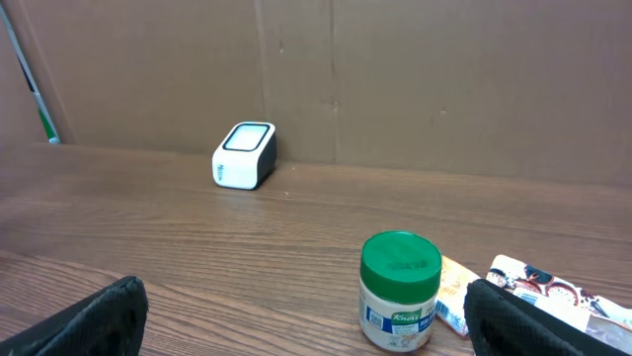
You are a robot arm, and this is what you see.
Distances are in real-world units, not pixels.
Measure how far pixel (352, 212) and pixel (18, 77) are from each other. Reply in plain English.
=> The vector from pixel (352, 212) to pixel (18, 77) has a length of 40.7in.
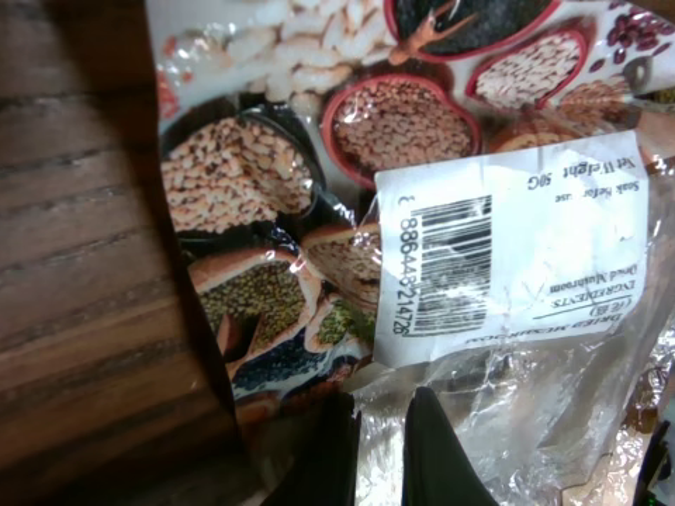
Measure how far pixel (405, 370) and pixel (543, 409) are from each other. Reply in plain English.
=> The vector from pixel (405, 370) to pixel (543, 409) has a length of 1.5in.
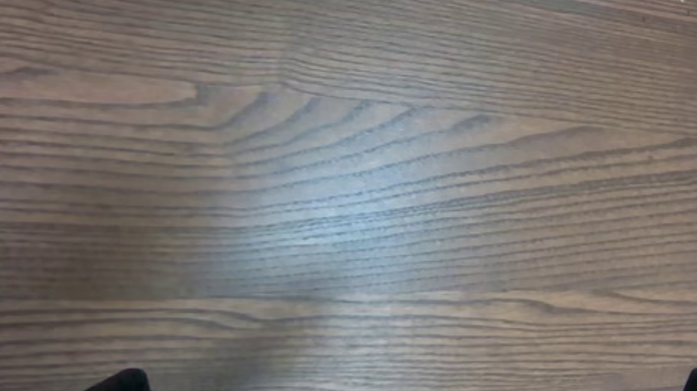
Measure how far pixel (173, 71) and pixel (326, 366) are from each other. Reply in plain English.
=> The vector from pixel (173, 71) to pixel (326, 366) has a length of 7.6in.
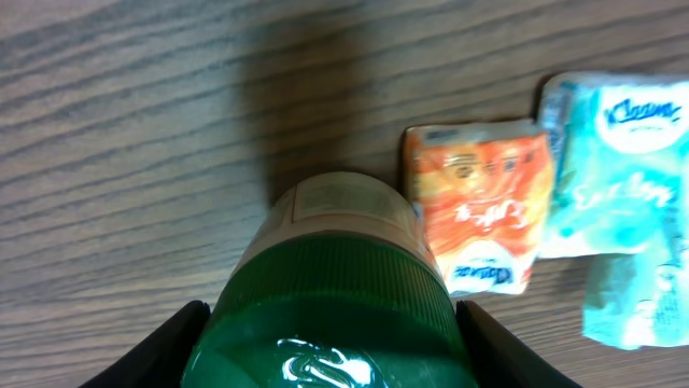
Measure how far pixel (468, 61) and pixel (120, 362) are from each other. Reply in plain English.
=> The vector from pixel (468, 61) to pixel (120, 362) has a length of 5.7in.
